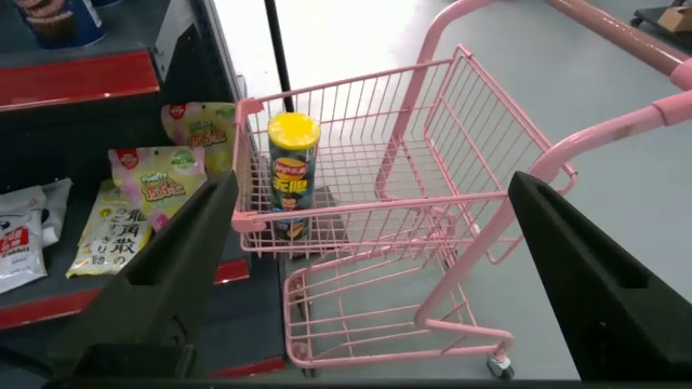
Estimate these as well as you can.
Find the distance between the spot at pixel column 637, row 21 and the camera. [centimeters]
235
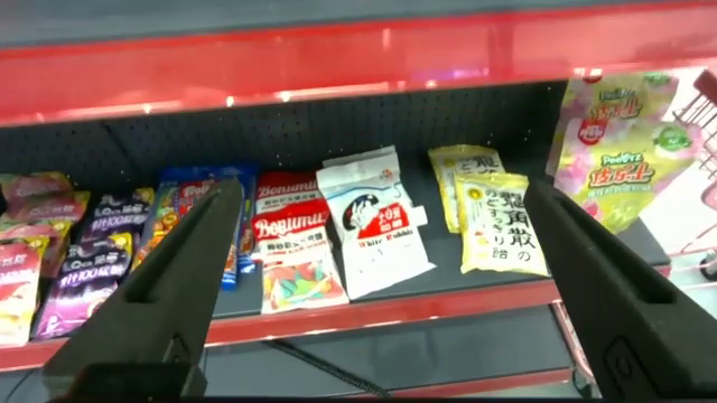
Find the distance between the spot at pixel column 575, row 153 and the camera. [centimeters]
50
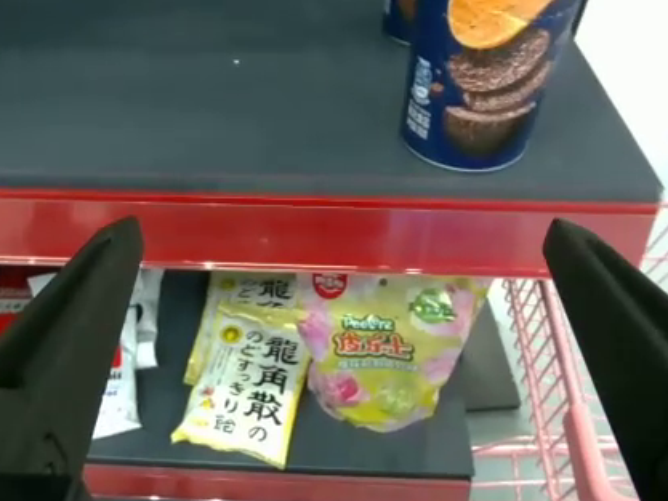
Find the distance between the spot at pixel column 213, row 341 and the camera. [centimeters]
64
